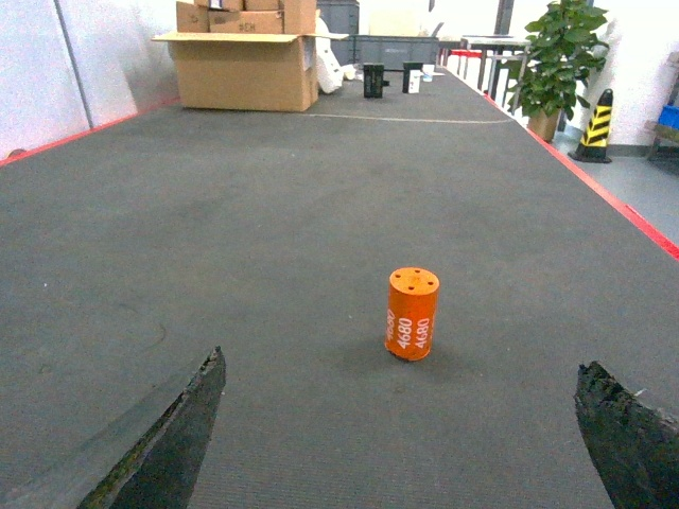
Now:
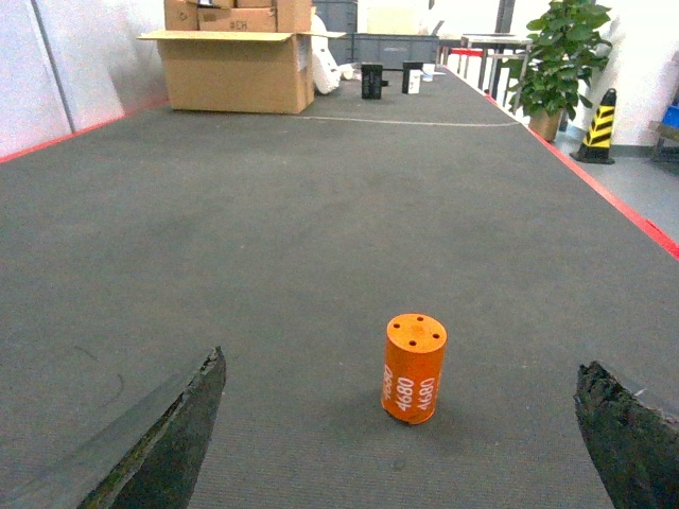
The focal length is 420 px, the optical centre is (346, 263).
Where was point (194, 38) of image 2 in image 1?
[205, 40]
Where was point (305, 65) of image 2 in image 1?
[309, 65]
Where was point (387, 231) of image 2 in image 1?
[389, 214]
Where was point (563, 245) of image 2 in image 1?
[549, 226]
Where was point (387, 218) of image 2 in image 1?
[389, 203]
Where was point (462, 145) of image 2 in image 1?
[459, 140]
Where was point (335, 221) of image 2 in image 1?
[342, 205]
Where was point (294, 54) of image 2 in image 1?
[300, 55]
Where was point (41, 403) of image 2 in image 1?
[99, 345]
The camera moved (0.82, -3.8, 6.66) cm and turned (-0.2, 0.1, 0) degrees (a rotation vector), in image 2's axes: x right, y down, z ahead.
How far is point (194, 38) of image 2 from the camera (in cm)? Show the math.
Match in image 1: (205, 40)
Lens distortion: small
Without the rotation = (205, 40) rotated by (0.2, -0.1, 0) degrees = (204, 38)
Parallax in x = 204 - 194 = 10 px
Pixels from centre = 204 - 346 = -142 px
Depth = (focal length × move right - pixels from centre × move ahead) / parallax = (420 × 0.82 - (-142) × 6.66) / 10 = (344.4 - (-945.72)) / 10 = 1290.12 / 10 = 129.0 cm
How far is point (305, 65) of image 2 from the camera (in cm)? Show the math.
Match in image 1: (309, 65)
Lens distortion: small
Without the rotation = (309, 65) rotated by (0.2, -0.1, 0) degrees = (308, 63)
Parallax in x = 308 - 305 = 3 px, too small to triangulate
Depth ≈ 145.8 cm
